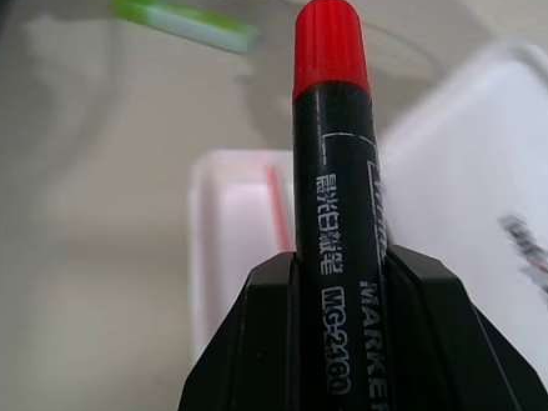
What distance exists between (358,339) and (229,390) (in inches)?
0.92

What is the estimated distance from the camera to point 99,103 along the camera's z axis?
0.967 feet

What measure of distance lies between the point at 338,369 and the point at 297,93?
0.063m

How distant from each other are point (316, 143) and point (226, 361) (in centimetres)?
5.1

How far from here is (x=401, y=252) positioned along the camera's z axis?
85mm

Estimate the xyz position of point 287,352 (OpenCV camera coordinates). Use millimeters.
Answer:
(2, 19, 62)

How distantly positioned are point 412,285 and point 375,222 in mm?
20

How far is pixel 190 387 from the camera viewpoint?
6.3cm

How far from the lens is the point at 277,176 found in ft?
0.786

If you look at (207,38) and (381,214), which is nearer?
(381,214)

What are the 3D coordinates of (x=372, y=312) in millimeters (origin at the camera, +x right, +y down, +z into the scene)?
(16, 17, 77)

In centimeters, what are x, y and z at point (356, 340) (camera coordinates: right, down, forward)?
(1.3, 2.1, 7.4)

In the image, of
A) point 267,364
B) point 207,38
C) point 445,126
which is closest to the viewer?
point 267,364

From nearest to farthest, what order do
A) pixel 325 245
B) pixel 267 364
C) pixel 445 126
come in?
pixel 267 364
pixel 325 245
pixel 445 126

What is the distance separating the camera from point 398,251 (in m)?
0.087

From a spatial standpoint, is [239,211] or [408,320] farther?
[239,211]

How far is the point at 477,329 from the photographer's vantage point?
2.50 inches

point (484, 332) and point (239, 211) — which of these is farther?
point (239, 211)

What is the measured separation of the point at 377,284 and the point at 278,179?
161 millimetres

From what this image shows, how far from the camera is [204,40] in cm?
34.8

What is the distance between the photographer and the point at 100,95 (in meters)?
0.300

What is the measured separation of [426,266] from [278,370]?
31 millimetres

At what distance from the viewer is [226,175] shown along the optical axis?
0.808ft
